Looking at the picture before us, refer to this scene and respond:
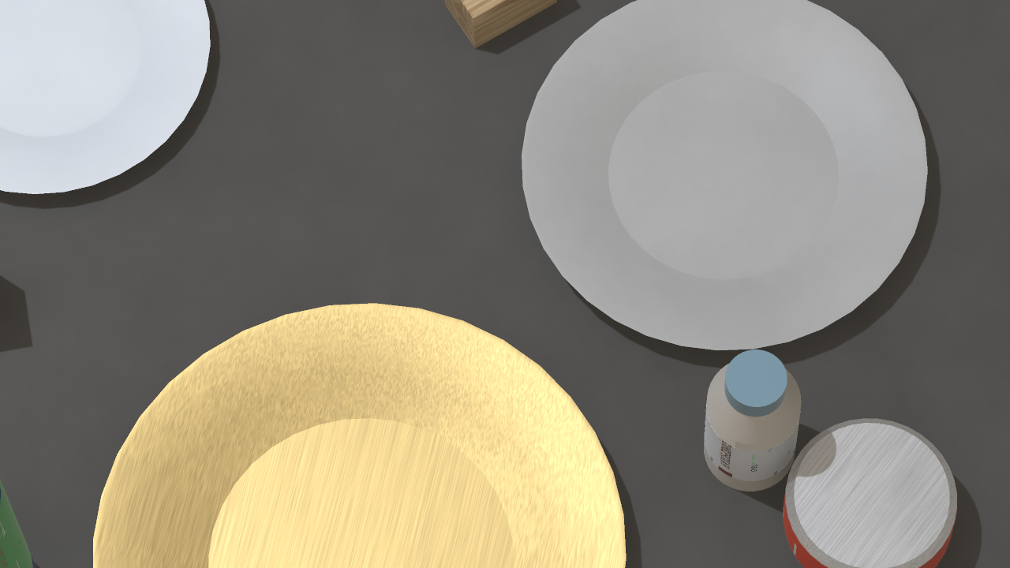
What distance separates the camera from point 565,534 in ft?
6.309

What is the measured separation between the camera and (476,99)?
2033mm

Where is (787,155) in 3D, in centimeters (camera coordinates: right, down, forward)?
(14.8, -6.7, 201.2)

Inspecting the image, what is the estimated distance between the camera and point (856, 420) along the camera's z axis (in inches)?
75.67

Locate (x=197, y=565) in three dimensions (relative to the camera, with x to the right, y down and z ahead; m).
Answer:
(-0.154, 0.141, 1.928)

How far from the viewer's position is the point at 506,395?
1.950m

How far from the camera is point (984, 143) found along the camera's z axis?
2016 millimetres

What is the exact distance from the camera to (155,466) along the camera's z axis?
1.938 meters

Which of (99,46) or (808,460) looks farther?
(99,46)

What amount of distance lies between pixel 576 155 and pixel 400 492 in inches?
8.06

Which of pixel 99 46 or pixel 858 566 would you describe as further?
pixel 99 46

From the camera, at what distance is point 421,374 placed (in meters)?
1.959

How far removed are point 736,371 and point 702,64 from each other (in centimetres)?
23.0

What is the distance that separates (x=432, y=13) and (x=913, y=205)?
279mm

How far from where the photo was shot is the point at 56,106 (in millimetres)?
2033

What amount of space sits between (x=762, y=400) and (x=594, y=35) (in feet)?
0.863
